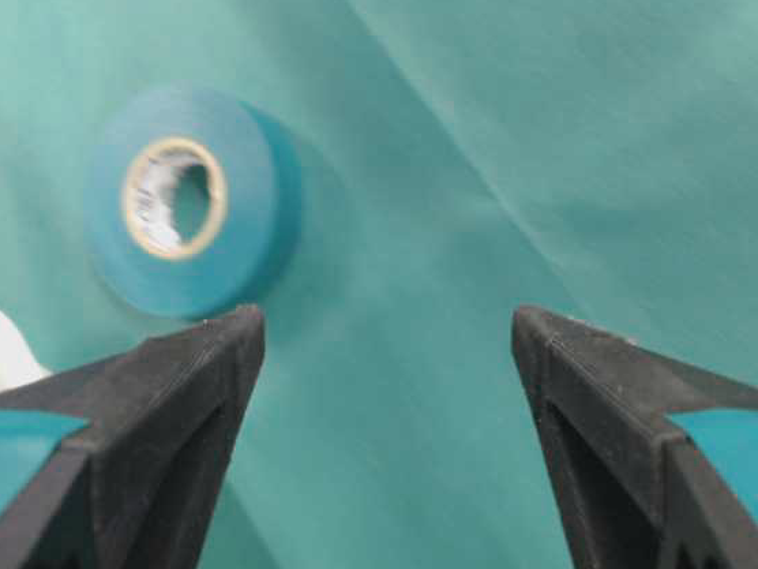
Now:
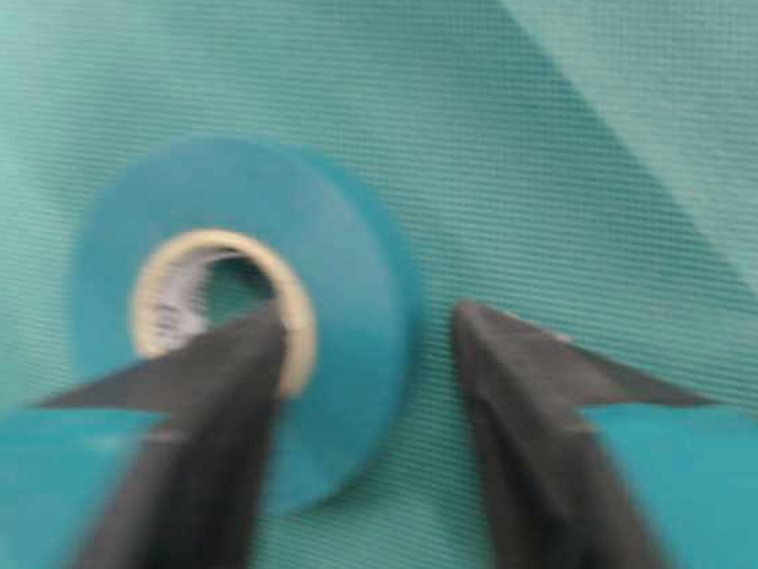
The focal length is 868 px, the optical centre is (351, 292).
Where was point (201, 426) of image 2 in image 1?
on the gripper
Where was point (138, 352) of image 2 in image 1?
[124, 220]
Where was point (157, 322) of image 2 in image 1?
[138, 199]
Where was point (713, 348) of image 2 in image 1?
[456, 225]
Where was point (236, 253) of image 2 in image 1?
[187, 159]
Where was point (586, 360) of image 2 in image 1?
on the gripper
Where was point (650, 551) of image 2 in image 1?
on the gripper
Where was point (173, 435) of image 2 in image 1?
on the gripper
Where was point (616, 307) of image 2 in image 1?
[405, 203]
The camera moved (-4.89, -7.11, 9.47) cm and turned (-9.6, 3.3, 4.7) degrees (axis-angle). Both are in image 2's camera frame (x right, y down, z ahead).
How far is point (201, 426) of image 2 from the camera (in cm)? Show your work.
Same point in image 1: it moves with the camera, so can't triangulate
Estimated depth ≈ 9.7 cm
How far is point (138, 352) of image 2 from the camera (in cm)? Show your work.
Same point in image 1: (124, 220)
Lens distortion: small
With the camera's turn undone = (124, 220) rotated by (9.6, -3.3, -4.7) degrees = (51, 90)
Shift in y = 90 - 352 = -262 px
Pixels from centre = 90 - 292 = -202 px
Depth = (focal length · move down - pixels from centre · move ahead) / shift = (868 · (-7.11) - (-202) · 9.47) / (-262) = (-6171.48 - (-1912.94)) / (-262) = -4258.54 / (-262) = 16.3 cm
